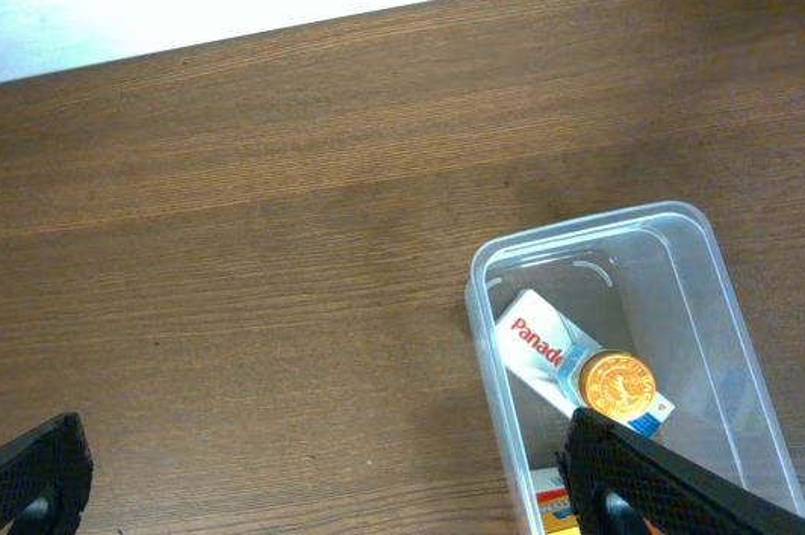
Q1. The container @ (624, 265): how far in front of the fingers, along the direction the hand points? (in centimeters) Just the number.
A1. 25.5

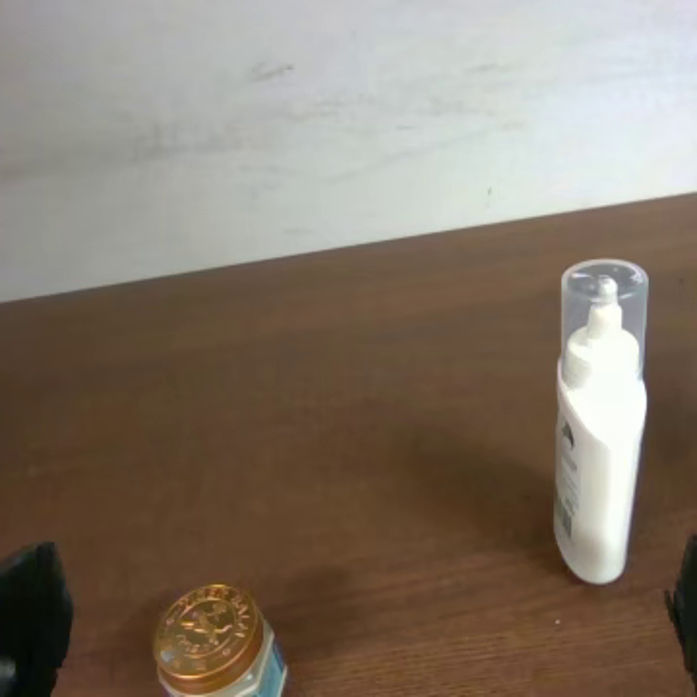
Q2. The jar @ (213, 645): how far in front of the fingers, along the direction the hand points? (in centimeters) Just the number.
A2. 8.0

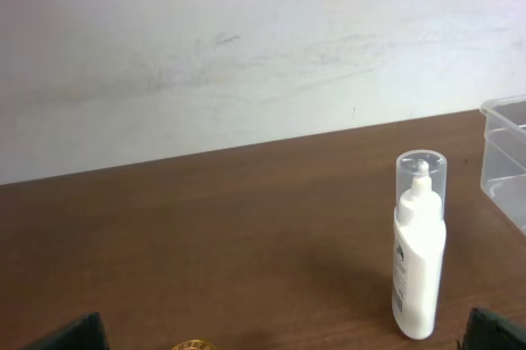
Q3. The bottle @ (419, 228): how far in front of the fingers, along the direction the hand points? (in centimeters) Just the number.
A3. 12.4

